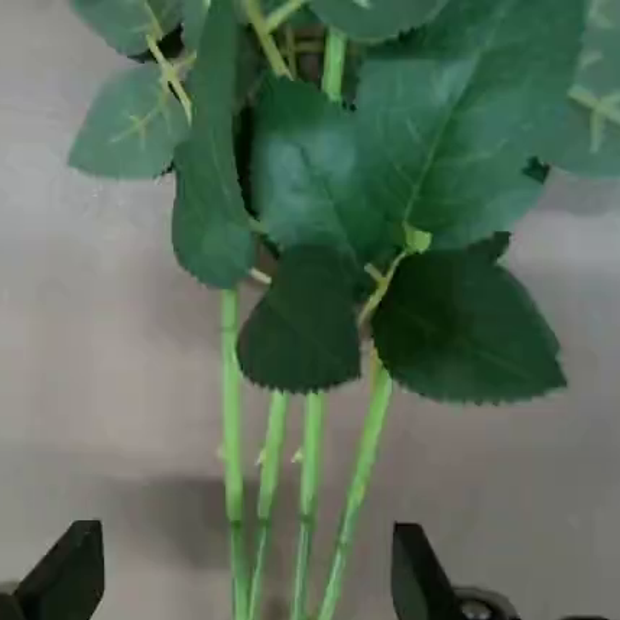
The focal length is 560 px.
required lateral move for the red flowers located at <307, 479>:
right
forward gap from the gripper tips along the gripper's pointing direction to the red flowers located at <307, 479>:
0.031 meters
